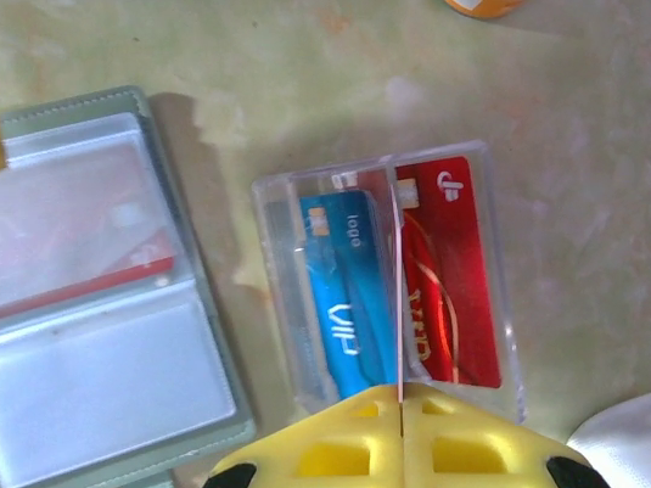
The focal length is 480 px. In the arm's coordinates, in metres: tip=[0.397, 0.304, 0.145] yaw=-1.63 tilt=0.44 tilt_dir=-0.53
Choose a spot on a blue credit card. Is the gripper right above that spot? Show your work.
Blue credit card: pixel (343, 251)
Going straight down, the gripper lands at: (350, 309)
Gap right in the image ≈ -0.002 m
Gap up in the image ≈ 0.022 m
Image right, in the arm's axes = (cos(yaw), sin(yaw)) = (cos(-1.63), sin(-1.63)) = (-0.059, -0.998)
Image up, in the arm's axes = (-sin(yaw), cos(yaw)) = (0.998, -0.059)
Move = gap right × image right + gap up × image up = -0.002 × (-0.059, -0.998) + 0.022 × (0.998, -0.059) = (0.022, 0.001) m
New position = tip + move = (0.397, 0.304) + (0.022, 0.001) = (0.419, 0.305) m
Distance to move = √(0.022² + 0.001²) = 0.022 m
Lined up (within 0.02 m)? 0.022 ≥ 0.02, so no
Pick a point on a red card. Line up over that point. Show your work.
Red card: pixel (445, 275)
Going straight down, the gripper lands at: (350, 309)
Gap right in the image ≈ 0.034 m
Gap up in the image ≈ 0.013 m
Image right, in the arm's axes = (cos(yaw), sin(yaw)) = (cos(-1.63), sin(-1.63)) = (-0.059, -0.998)
Image up, in the arm's axes = (-sin(yaw), cos(yaw)) = (0.998, -0.059)
Move = gap right × image right + gap up × image up = 0.034 × (-0.059, -0.998) + 0.013 × (0.998, -0.059) = (0.011, -0.035) m
New position = tip + move = (0.397, 0.304) + (0.011, -0.035) = (0.408, 0.269) m
Distance to move = √(0.011² + (-0.035)²) = 0.037 m
Lined up before the move (within 0.02 m)? 0.037 ≥ 0.02, so no
